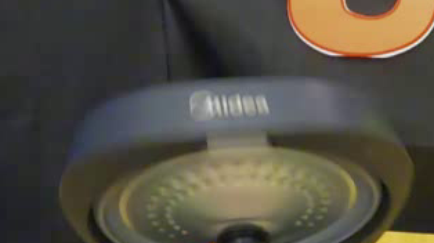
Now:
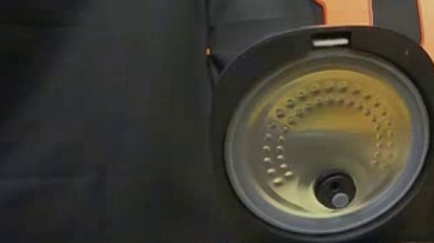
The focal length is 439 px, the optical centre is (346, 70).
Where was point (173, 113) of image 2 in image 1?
[116, 53]
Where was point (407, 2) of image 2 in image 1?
out of view
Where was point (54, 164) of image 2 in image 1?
out of view
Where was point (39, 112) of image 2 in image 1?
out of view
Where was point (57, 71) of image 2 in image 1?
out of view
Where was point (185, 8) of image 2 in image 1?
out of view
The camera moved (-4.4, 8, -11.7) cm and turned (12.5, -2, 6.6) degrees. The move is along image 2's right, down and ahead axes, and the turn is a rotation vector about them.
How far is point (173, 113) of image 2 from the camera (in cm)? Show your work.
Same point in image 1: (116, 53)
Lens distortion: too large to triangulate
Depth by eye ≈ 91.2 cm
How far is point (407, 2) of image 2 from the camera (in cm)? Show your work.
Same point in image 1: out of view, so can't triangulate
Depth by eye ≈ 86.4 cm
